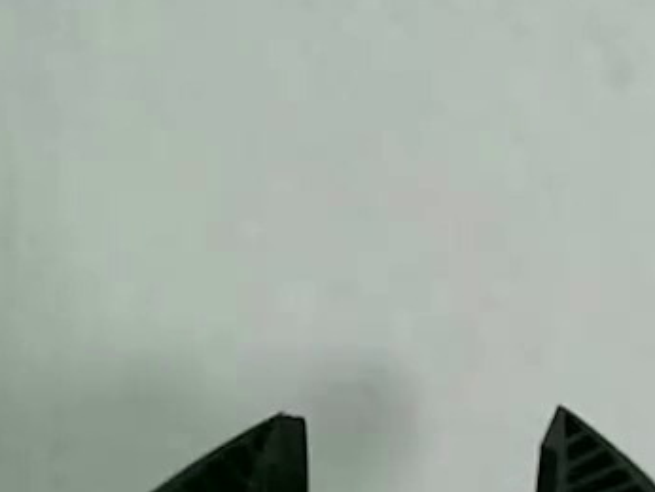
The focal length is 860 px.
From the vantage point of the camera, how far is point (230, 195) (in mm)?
176

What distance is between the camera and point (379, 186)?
0.572ft

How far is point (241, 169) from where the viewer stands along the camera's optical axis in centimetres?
17.7

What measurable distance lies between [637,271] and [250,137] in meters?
0.08

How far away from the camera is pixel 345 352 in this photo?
16.7cm

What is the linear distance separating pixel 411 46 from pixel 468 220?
0.04 meters

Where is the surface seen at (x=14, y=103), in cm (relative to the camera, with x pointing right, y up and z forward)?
(-6.6, 3.0, 18.4)

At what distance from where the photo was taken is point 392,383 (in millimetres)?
166

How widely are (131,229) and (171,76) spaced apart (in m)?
0.03

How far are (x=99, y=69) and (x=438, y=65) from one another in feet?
0.23

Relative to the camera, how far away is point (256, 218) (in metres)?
0.17

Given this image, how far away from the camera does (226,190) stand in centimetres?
17.6

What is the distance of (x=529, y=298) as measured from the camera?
169 millimetres

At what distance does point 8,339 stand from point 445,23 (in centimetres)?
11.0

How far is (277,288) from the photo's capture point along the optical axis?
0.17m

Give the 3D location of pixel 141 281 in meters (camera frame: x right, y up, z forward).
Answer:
(-0.038, -0.007, 0.174)

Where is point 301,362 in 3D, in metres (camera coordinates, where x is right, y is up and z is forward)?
(-0.005, -0.023, 0.169)

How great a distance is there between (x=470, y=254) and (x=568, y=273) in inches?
0.78
